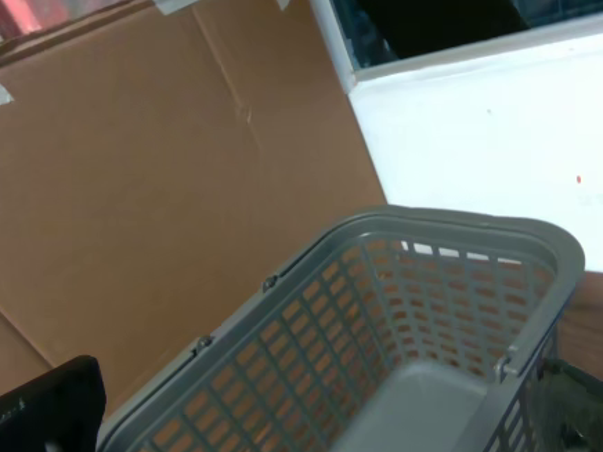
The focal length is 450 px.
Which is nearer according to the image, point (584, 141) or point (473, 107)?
point (584, 141)

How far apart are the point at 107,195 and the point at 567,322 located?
647 mm

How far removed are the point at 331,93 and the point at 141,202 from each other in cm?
38.1

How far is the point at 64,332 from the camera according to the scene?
0.499 m

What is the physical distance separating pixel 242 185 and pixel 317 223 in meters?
0.163

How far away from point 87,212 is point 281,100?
329 millimetres

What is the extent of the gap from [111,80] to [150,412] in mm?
362

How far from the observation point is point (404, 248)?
54.0 centimetres

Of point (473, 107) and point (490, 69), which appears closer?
point (490, 69)

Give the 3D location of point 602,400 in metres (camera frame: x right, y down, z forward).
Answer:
(0.049, 0.028, 0.071)

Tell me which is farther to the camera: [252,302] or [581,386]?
[252,302]

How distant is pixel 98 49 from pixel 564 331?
27.96 inches

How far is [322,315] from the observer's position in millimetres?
553

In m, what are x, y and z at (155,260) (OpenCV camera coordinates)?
(-0.182, 0.043, 0.565)

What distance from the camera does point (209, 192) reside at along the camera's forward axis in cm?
61.2

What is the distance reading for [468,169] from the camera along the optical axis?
2.407 feet

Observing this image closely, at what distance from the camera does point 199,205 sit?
0.603m

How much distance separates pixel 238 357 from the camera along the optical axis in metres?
0.487

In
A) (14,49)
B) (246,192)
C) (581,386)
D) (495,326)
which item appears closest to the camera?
(581,386)

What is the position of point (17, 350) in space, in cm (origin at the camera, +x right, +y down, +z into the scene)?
(-29.4, 12.9, 46.9)

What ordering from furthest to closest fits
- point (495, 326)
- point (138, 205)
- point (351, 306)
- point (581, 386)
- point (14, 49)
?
point (351, 306) → point (138, 205) → point (495, 326) → point (14, 49) → point (581, 386)

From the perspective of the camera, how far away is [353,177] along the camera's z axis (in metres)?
0.813

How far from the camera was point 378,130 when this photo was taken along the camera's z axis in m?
0.801
